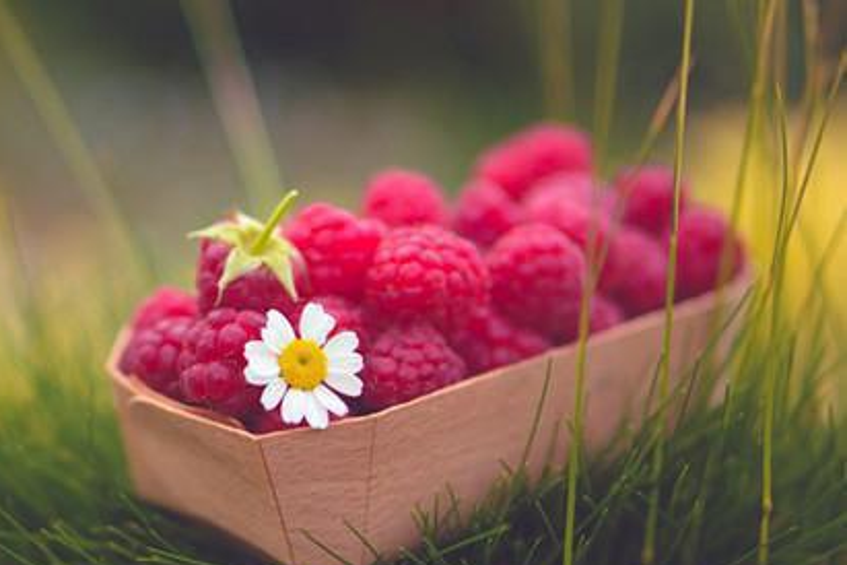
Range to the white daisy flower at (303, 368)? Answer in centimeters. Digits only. 30.8
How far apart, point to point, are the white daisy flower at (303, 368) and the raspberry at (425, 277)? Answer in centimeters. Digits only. 3.0
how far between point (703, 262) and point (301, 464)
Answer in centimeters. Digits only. 12.0
